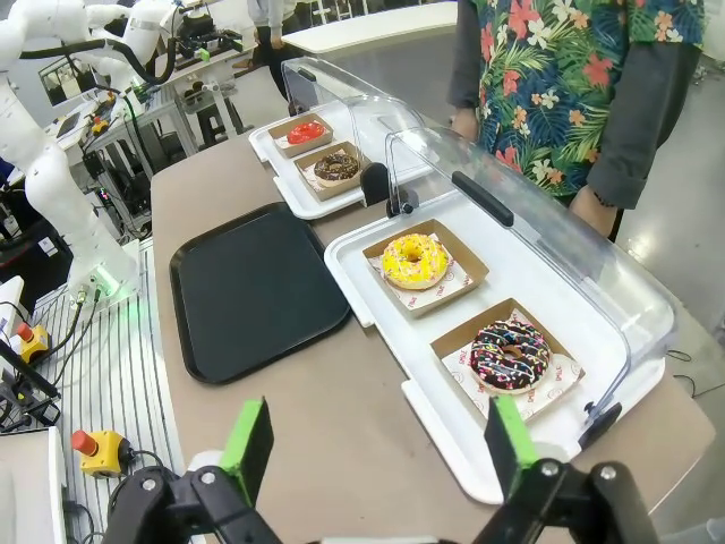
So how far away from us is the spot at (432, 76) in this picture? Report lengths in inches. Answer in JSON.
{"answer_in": 58.9}
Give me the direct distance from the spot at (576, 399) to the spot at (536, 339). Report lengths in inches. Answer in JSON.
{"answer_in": 3.5}
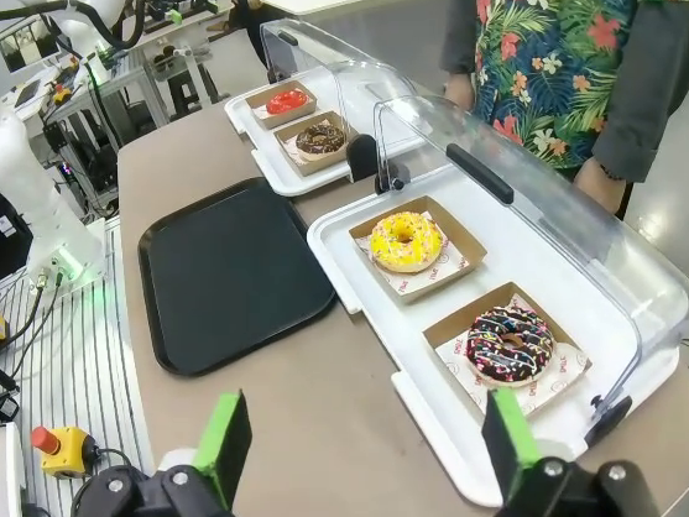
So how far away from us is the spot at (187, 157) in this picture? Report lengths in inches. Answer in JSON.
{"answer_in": 35.3}
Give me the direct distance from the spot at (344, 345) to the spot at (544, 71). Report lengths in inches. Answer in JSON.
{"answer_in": 19.4}
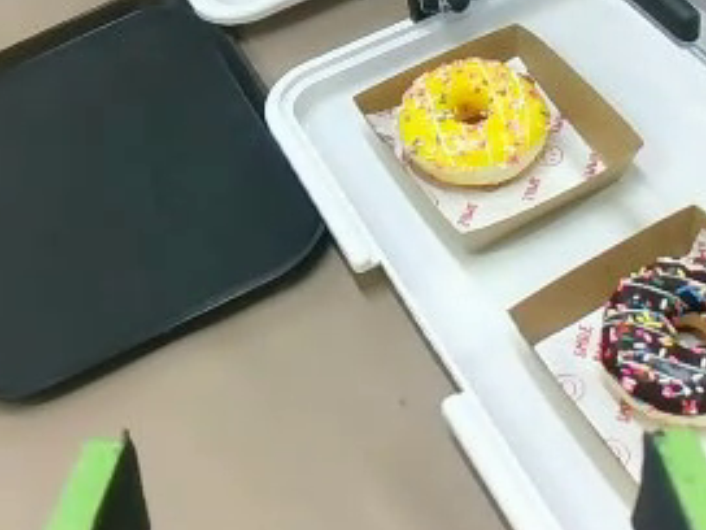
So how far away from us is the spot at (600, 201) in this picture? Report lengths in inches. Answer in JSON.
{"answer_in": 21.5}
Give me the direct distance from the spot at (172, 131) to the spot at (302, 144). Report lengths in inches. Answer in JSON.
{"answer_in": 4.6}
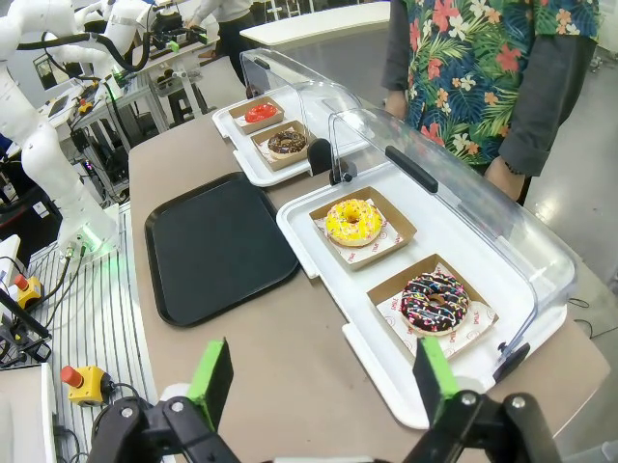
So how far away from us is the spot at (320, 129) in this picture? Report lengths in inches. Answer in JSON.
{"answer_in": 27.2}
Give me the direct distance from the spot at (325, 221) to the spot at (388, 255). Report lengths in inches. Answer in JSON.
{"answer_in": 4.7}
